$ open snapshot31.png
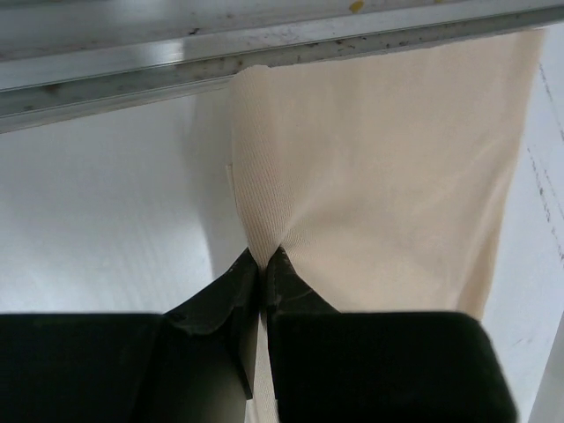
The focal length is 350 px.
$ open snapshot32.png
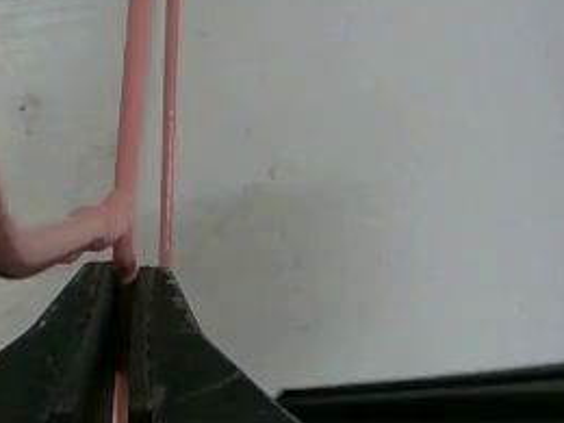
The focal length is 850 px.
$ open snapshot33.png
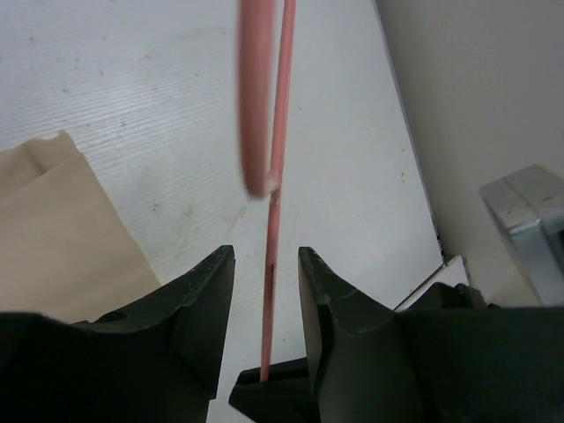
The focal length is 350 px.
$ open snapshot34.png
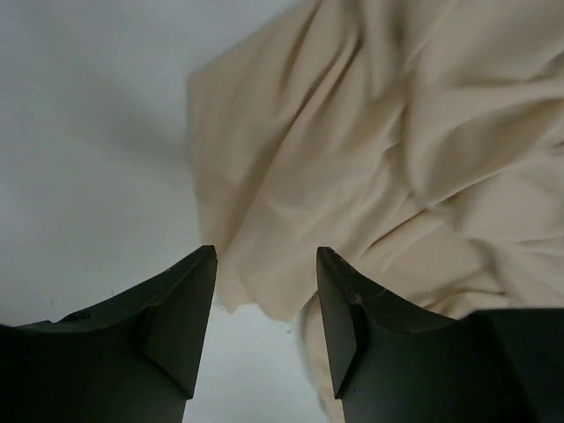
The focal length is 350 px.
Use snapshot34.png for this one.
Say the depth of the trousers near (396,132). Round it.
About 19cm.
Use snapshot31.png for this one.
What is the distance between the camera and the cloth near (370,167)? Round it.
The cloth near (370,167) sits about 17cm away.
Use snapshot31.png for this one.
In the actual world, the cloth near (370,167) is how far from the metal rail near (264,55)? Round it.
approx 7cm
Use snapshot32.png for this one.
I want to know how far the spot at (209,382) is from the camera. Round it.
About 9cm.
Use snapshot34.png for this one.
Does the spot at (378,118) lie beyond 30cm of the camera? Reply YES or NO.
NO
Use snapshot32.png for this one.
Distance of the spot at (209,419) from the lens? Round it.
Close to 8cm.
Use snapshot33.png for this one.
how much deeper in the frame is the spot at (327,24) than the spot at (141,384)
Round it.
Depth difference is 36cm.
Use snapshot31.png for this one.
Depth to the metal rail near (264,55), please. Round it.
About 16cm.
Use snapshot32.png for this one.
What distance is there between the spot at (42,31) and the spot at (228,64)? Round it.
Close to 7cm.
